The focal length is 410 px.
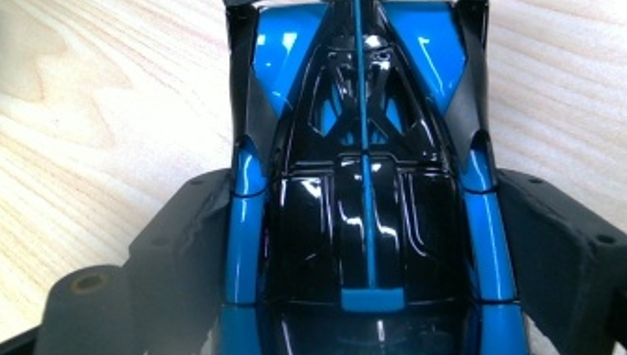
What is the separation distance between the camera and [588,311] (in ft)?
0.212

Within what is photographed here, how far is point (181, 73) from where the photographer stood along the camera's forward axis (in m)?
0.150

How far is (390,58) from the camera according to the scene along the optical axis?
3.26 inches

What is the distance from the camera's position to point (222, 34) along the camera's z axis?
154mm

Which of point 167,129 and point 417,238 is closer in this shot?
point 417,238

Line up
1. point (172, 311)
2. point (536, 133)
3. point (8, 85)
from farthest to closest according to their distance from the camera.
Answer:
1. point (8, 85)
2. point (536, 133)
3. point (172, 311)

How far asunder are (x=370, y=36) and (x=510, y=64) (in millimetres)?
69

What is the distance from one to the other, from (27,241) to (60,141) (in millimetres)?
37

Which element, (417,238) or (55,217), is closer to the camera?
(417,238)

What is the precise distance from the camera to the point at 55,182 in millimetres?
142

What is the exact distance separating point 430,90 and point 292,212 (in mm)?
37

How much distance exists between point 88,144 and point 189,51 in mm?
50

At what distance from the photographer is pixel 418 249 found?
0.246ft

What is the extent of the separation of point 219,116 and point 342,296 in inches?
3.43

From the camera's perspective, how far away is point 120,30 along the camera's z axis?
16.4 cm

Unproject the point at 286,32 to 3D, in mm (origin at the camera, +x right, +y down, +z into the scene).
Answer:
(-6, -31, 85)

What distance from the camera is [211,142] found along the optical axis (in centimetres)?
13.7

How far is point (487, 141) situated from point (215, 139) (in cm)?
8.9

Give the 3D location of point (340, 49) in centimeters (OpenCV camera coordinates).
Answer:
(0.6, -2.7, 8.4)

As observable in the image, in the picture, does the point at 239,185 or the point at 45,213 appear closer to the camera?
the point at 239,185

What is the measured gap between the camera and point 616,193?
0.109 metres

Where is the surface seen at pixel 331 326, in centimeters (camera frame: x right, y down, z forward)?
(0.3, 2.7, 7.5)

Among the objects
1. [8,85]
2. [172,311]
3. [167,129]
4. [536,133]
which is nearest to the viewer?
[172,311]
